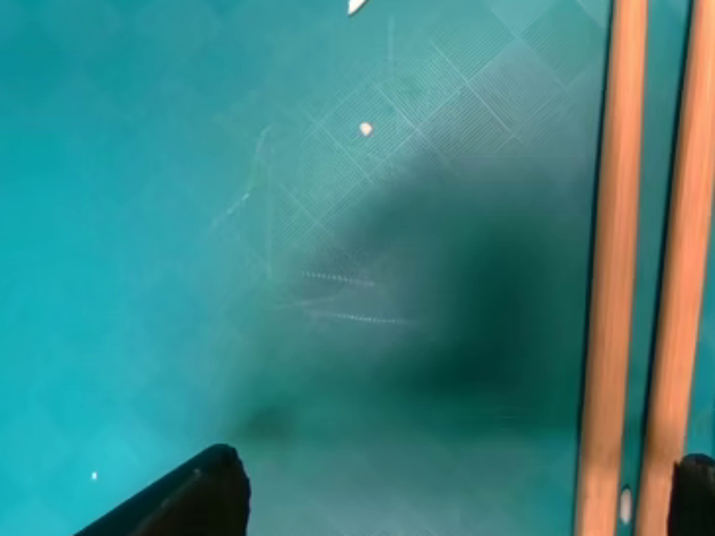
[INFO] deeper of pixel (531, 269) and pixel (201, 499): pixel (531, 269)
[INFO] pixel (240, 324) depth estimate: 5.0 in
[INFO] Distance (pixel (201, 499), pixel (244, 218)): 2.2 in
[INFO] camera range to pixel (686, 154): 4.2 in
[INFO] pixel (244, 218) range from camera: 4.9 in
